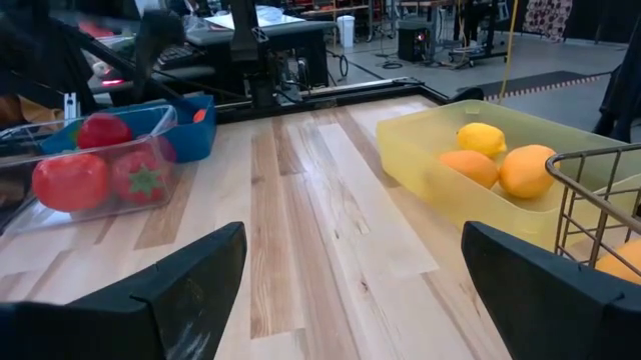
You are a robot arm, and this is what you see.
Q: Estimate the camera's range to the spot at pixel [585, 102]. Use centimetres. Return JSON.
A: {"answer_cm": 297}
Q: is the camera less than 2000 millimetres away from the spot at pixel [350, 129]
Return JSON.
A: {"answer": true}
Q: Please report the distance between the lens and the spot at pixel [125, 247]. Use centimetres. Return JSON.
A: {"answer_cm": 37}
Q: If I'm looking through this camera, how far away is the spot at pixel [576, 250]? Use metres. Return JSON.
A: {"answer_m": 0.30}
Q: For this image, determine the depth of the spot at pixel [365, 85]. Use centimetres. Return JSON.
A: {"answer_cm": 82}
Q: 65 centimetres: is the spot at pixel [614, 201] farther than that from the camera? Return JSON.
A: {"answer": false}
